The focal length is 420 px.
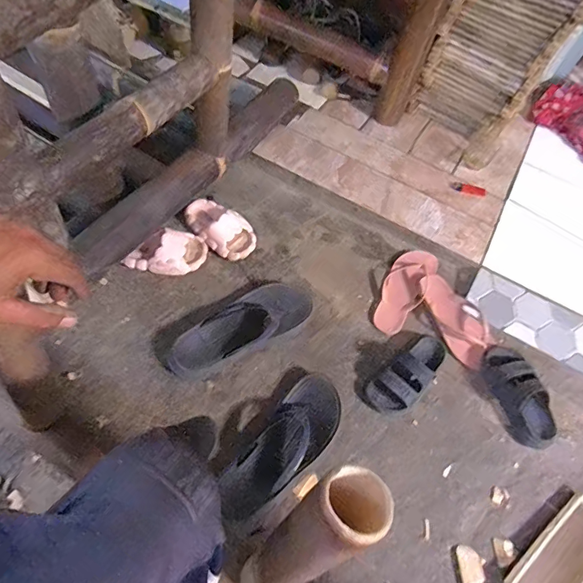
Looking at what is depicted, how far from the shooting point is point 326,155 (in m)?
1.042

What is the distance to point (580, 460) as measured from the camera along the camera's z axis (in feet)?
2.571

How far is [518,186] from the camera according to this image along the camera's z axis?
43.21 inches

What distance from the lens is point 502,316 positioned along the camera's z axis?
879 mm

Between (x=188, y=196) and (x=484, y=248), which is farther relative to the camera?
(x=484, y=248)

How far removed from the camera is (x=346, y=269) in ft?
3.055

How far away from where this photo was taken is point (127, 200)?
779mm

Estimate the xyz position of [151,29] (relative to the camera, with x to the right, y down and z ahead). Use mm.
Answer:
(-359, -674, 1081)

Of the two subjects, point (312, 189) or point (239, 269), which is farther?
point (312, 189)

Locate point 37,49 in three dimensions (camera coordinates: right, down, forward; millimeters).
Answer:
(-328, -312, 544)

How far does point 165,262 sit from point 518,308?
734mm

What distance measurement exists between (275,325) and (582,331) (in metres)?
0.634

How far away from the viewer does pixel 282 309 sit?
832 mm

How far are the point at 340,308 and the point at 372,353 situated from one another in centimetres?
11.6

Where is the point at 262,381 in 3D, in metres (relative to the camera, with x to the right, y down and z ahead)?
(-0.054, 0.168, 0.787)

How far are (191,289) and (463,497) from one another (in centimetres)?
63.2

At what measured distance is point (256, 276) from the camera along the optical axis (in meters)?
0.895

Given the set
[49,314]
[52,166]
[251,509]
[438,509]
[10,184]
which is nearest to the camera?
[49,314]

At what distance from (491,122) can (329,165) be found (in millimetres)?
422

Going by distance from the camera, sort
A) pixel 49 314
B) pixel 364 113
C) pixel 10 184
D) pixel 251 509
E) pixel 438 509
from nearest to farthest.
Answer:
pixel 49 314, pixel 10 184, pixel 251 509, pixel 438 509, pixel 364 113

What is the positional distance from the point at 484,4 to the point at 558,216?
518 millimetres

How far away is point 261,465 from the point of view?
68.2 centimetres

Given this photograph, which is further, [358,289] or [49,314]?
[358,289]
